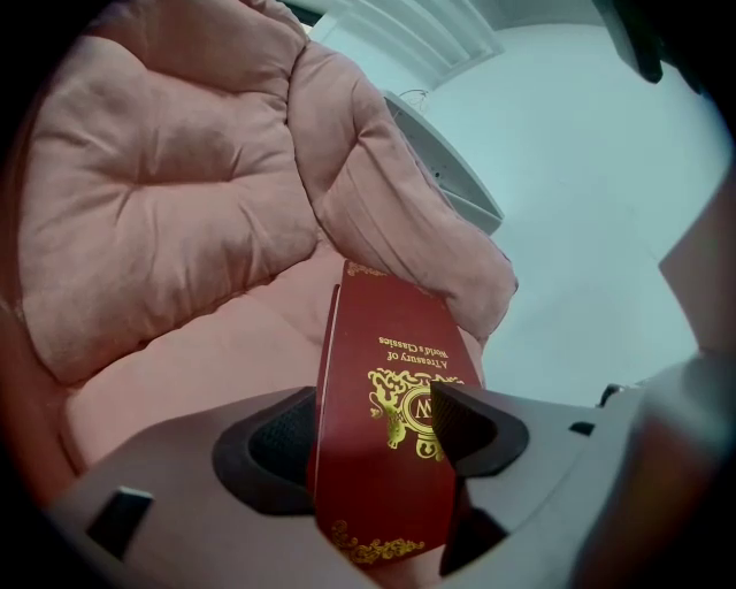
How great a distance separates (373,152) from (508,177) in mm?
680

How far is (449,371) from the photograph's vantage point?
0.450 ft

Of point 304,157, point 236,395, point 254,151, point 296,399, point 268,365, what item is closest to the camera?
point 296,399

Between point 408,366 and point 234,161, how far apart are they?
300mm

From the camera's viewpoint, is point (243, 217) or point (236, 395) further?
point (243, 217)

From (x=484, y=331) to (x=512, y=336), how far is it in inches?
13.51

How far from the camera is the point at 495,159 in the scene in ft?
1.808

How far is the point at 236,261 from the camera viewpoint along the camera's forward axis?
16.0 cm

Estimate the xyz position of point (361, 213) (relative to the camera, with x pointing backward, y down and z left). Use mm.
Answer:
(-247, -126, 15)

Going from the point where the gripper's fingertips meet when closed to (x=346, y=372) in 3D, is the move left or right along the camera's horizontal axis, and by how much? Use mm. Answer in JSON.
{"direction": "left", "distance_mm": 25}

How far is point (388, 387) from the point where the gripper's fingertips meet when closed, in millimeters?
16

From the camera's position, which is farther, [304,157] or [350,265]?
[304,157]

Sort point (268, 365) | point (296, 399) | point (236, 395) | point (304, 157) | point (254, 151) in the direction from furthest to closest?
point (304, 157) → point (254, 151) → point (268, 365) → point (236, 395) → point (296, 399)

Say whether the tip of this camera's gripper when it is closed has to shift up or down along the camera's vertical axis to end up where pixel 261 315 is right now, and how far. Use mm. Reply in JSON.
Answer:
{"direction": "up", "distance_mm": 33}

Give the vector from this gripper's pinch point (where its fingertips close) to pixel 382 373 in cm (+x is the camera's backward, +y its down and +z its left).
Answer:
(-1.4, 0.5, 0.0)

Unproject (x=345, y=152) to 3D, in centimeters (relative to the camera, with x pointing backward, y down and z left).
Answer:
(-23.5, -23.7, 4.3)

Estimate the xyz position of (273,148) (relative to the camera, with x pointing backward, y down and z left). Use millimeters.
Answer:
(-176, -203, 135)

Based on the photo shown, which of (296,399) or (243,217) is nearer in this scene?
(296,399)

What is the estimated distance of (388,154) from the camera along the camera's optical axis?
21.8 cm

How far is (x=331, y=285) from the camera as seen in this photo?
0.240 meters

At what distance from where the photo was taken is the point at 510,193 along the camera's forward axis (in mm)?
512

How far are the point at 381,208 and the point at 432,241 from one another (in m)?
0.089

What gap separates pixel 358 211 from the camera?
24.8 centimetres

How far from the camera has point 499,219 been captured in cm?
54.1

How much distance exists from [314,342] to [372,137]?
310 mm

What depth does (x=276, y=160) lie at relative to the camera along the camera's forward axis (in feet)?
0.608

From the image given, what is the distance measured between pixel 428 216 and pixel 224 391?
0.986 feet
